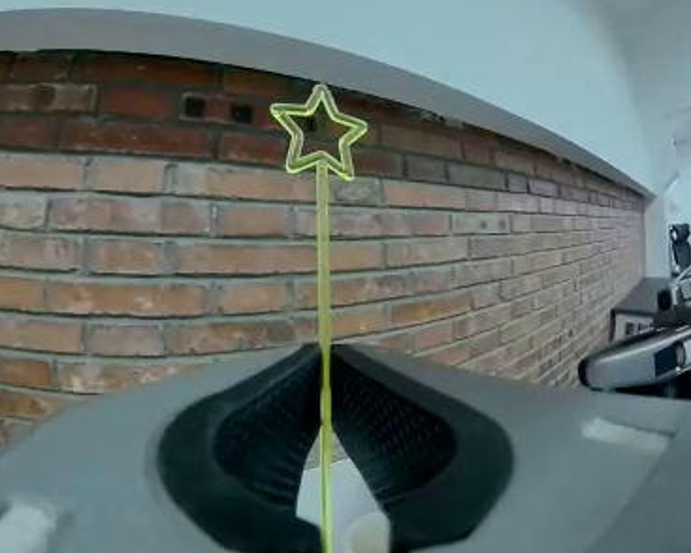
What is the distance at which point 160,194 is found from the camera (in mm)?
337

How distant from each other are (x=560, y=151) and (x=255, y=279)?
0.946 metres

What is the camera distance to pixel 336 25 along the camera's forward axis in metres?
0.282

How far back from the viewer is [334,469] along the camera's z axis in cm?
49.7

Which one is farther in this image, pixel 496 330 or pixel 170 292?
pixel 496 330

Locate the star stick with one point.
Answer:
(322,271)

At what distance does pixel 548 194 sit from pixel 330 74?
2.745 ft

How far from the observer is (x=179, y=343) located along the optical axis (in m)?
0.375

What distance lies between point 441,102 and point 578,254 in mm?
928

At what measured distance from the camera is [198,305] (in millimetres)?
381

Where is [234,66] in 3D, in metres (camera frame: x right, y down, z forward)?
(-0.175, -0.330, 0.349)

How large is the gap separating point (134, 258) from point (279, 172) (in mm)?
251

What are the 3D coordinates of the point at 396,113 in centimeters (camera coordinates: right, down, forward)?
(10.9, -32.1, 50.5)

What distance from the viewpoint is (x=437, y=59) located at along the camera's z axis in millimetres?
368

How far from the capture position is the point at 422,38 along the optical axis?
0.351 meters

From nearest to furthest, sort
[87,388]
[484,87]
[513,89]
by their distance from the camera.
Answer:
[87,388] < [484,87] < [513,89]

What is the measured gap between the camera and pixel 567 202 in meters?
0.895

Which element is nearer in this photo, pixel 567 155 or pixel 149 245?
pixel 149 245
